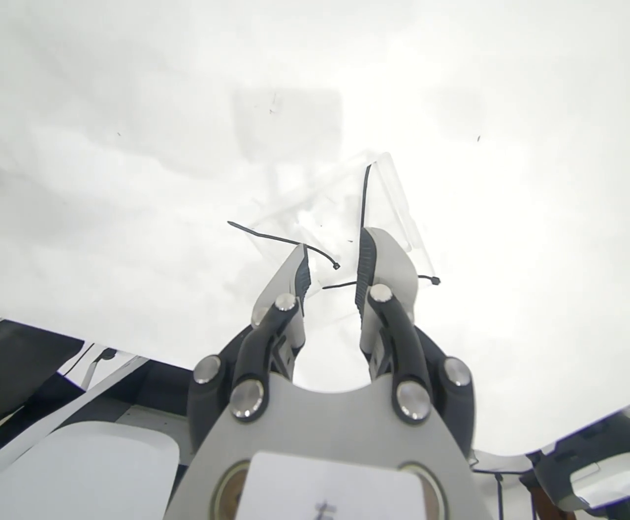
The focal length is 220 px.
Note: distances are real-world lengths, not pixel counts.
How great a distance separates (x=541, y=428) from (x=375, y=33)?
0.516m

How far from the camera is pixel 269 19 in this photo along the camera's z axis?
0.401 feet

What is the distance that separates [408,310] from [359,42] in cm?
15.0

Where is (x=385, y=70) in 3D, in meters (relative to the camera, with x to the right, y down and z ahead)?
(0.031, -0.105, 0.133)

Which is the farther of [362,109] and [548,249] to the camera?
[548,249]

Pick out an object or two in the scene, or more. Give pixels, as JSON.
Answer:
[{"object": "clear plastic stand", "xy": [393, 197]}]

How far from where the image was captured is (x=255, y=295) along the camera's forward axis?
0.204 metres

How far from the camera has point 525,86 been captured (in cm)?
13.8

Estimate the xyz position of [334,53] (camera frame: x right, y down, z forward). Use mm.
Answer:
(0, -112, 129)

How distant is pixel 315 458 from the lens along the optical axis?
51mm

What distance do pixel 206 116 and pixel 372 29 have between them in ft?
0.372

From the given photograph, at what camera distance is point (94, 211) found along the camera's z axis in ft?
0.545

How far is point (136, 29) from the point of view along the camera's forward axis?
0.122 m

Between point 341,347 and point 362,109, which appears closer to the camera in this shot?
point 362,109

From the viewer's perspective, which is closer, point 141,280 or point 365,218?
point 365,218

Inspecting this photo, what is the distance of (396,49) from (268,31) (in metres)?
0.074

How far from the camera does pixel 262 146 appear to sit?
5.89 inches

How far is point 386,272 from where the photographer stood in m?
0.092
